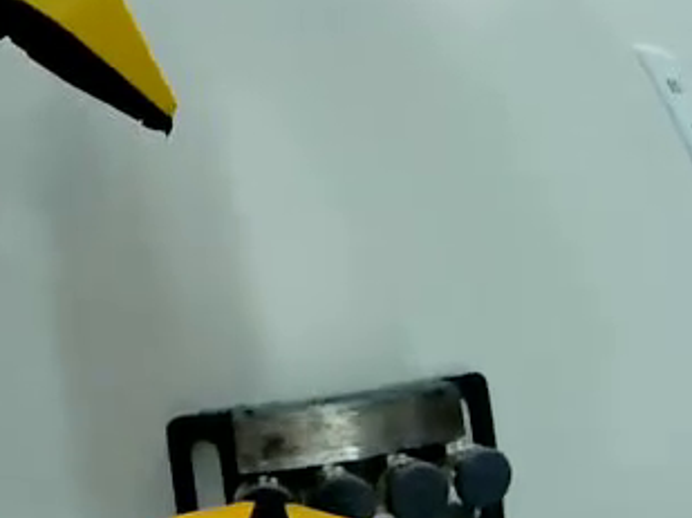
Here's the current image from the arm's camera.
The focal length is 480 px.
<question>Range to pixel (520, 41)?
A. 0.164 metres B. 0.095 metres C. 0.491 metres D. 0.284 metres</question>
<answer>D</answer>
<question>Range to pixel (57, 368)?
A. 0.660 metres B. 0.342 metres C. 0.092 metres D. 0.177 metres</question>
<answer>D</answer>
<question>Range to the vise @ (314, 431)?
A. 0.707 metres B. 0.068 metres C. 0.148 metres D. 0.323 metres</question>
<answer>C</answer>
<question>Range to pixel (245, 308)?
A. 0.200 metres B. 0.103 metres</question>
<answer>A</answer>
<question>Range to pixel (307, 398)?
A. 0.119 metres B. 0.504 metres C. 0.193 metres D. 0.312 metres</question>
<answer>C</answer>
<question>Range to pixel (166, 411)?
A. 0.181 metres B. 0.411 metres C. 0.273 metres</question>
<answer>A</answer>
